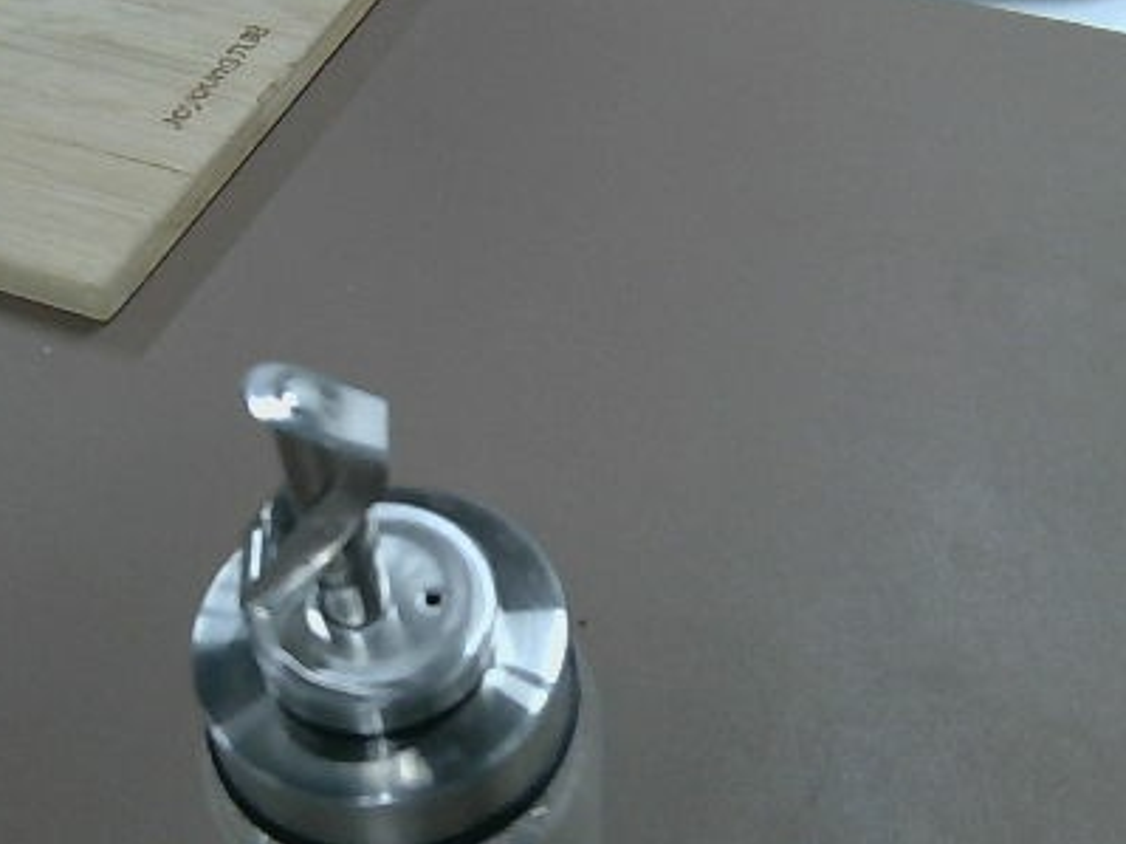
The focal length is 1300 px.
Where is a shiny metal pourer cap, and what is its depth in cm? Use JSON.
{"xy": [388, 690], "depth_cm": 16.2}
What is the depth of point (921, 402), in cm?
40.8
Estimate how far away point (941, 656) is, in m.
0.352
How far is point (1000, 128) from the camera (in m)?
0.488
